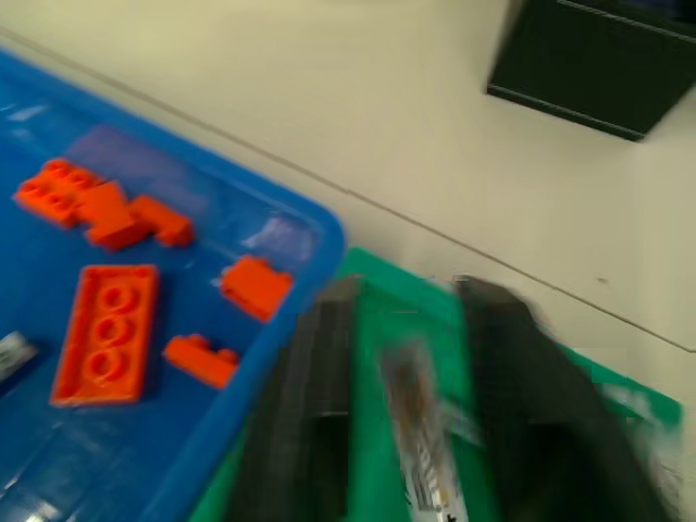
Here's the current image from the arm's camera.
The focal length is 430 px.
Tell me the distance from the camera to point (120,375). Use inches. Return JSON.
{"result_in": 7.2}
I'd like the distance from the camera to point (589,134). Use inches. Return JSON.
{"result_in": 12.5}
What is the distance between the camera and point (623,27)? Use inches. Return JSON.
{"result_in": 10.0}
Give me the direct distance from point (120,375) to point (56,223). Use inches. Return JSON.
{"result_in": 3.7}
